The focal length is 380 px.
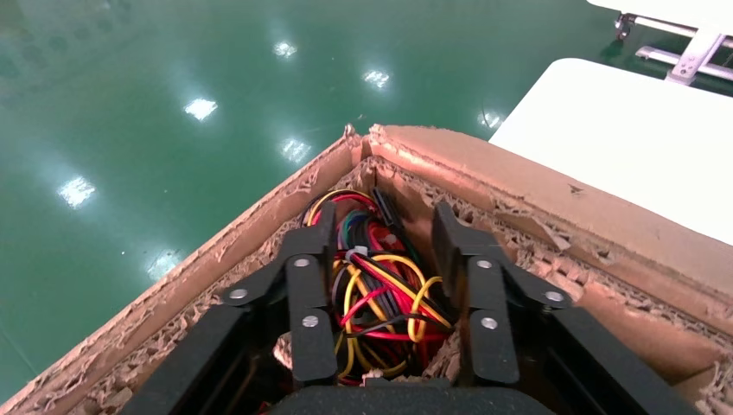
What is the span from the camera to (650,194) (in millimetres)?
535

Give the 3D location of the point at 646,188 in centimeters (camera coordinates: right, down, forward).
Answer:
(40.6, -3.5, 54.1)

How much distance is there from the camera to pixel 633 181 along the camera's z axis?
546 millimetres

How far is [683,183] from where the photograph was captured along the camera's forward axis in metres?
0.545

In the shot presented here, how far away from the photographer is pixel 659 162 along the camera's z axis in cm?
56.9

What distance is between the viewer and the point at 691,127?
1.988 feet

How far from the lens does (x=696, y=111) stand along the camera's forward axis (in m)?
0.627

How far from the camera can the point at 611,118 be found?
619mm

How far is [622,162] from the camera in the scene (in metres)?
0.567

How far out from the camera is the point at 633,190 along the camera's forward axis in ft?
1.765
